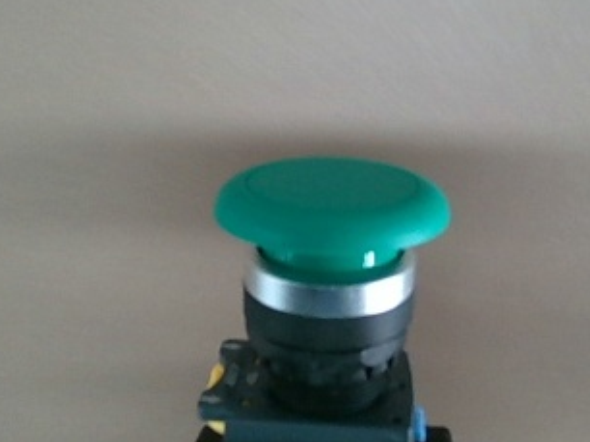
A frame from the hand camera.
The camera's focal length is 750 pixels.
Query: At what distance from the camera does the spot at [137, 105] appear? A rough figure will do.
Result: 230 millimetres
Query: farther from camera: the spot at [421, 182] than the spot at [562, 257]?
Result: No
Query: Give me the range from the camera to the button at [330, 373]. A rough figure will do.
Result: 121 millimetres
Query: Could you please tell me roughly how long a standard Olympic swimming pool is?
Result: About 50 metres
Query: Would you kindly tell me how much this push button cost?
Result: I'm sorry, but I can't tell the price of the push button from a photo.
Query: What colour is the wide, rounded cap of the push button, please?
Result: Green
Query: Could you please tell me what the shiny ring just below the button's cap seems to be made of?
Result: Metal, it seems
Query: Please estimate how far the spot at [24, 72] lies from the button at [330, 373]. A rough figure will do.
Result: 158 millimetres
